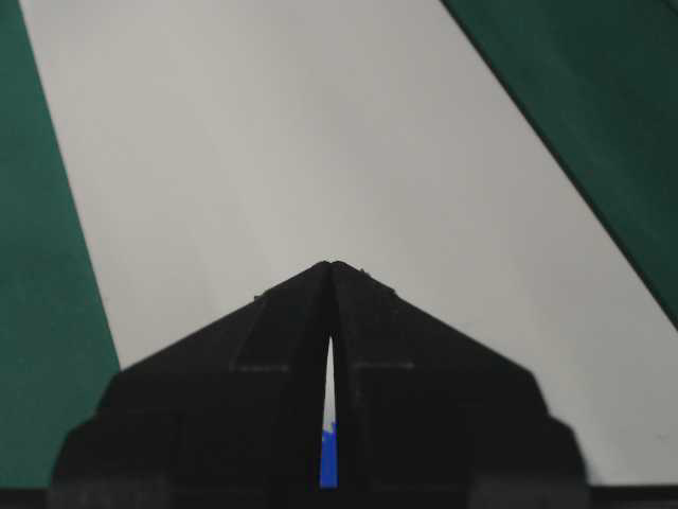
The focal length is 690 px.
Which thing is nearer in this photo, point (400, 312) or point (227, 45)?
point (400, 312)

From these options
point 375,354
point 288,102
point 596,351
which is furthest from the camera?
point 288,102

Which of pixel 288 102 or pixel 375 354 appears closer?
pixel 375 354

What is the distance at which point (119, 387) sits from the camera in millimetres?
81

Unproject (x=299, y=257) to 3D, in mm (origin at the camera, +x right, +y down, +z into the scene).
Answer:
(-17, -3, 322)

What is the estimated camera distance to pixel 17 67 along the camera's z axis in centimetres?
40.6

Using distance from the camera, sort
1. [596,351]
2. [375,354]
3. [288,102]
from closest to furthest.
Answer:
[375,354] < [596,351] < [288,102]

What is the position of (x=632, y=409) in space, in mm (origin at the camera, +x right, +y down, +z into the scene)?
(118, 58, 272)

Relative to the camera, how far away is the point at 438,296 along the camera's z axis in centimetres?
30.5

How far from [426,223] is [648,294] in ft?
0.330

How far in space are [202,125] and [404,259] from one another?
13.5cm

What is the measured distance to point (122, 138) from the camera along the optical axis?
0.370 meters

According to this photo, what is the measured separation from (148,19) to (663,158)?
296mm

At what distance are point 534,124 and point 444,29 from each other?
0.240ft

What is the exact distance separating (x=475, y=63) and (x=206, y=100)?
145mm

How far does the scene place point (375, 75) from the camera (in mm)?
367

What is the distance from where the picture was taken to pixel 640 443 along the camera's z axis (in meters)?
0.266

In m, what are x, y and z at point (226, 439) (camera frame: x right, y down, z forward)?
(-0.011, 0.018, 0.072)

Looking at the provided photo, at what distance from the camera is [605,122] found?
35.2 cm

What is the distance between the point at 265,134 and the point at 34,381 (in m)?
0.164

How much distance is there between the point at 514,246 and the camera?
311 millimetres

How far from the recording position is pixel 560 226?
31.3 cm
